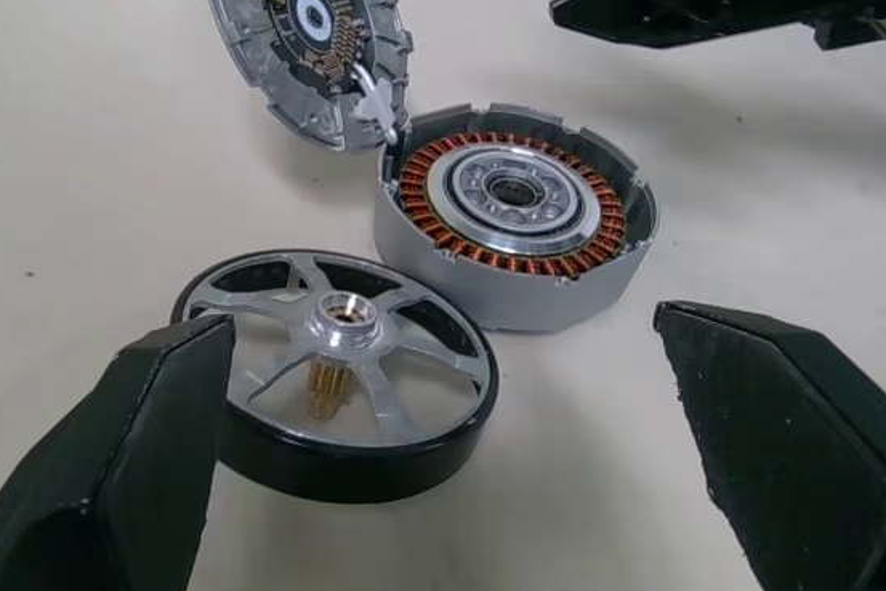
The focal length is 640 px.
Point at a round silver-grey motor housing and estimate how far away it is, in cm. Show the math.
Pixel: (529, 220)
Edge pixels: (400, 138), (625, 286)
Apparent size = √((625 - 400)² + (286 - 138)²) = 269 px
Physical size ≈ 8.5 cm
Depth = focal length × physical size / apparent size = 640 × 8.5 / 269 = 20.2 cm
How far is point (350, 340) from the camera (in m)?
0.142
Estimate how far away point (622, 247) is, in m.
0.189
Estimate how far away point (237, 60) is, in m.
0.161
